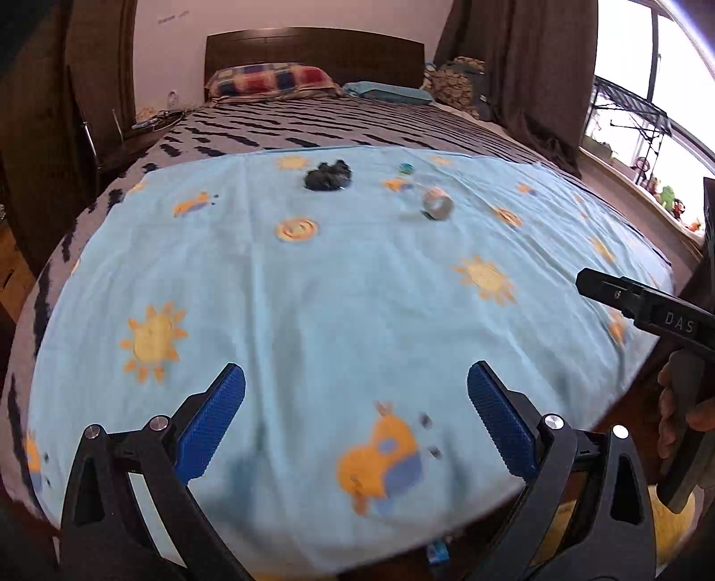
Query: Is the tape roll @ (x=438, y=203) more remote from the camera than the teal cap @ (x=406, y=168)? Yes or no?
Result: no
